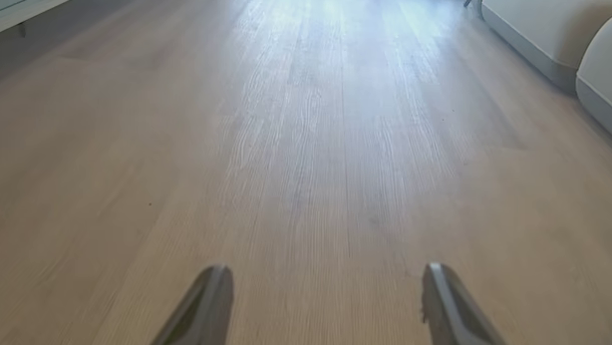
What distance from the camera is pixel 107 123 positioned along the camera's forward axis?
1.25m

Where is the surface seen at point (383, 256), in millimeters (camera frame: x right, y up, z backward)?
(140, -154, -877)

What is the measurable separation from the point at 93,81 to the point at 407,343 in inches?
46.62

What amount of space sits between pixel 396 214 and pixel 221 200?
0.35 meters

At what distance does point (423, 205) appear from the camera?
1042 mm

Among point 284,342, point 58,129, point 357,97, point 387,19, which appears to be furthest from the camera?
point 387,19

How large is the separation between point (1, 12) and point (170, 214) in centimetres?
81.1

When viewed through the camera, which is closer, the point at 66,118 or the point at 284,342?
the point at 284,342

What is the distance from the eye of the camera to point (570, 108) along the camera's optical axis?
163.4 cm

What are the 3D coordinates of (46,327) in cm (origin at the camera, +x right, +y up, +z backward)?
(-36.7, -21.9, -69.4)

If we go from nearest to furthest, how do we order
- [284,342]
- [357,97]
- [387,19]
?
[284,342] < [357,97] < [387,19]

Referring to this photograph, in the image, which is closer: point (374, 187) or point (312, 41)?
point (374, 187)

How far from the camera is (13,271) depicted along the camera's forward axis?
785 millimetres

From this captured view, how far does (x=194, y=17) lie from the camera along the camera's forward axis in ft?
7.06

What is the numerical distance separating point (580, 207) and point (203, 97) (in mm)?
1028

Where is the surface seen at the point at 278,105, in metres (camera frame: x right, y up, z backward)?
(-0.077, 0.189, -1.429)

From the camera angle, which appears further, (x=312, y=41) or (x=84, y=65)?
(x=312, y=41)

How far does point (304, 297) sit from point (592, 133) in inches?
46.27

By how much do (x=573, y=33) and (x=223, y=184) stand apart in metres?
1.33

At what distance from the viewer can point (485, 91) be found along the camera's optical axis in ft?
5.56

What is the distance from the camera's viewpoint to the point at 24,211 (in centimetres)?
91.9

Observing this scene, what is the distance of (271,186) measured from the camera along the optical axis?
105.4 cm

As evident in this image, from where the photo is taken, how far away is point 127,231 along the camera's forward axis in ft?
2.91
